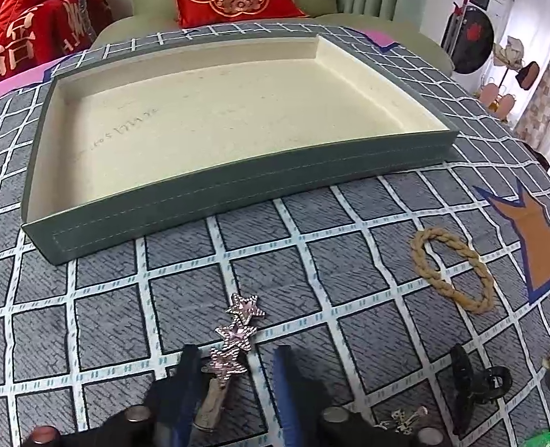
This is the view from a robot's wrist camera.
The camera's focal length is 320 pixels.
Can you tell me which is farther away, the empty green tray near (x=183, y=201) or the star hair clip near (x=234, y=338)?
The empty green tray
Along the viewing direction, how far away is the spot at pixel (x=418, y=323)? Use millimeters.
137 millimeters
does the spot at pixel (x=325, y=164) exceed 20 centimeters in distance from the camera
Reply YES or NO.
NO
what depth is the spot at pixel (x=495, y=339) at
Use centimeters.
13.4 centimeters
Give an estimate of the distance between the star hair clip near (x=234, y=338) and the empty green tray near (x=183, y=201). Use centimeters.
6.8 centimeters
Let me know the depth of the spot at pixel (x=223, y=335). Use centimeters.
12.2 centimeters
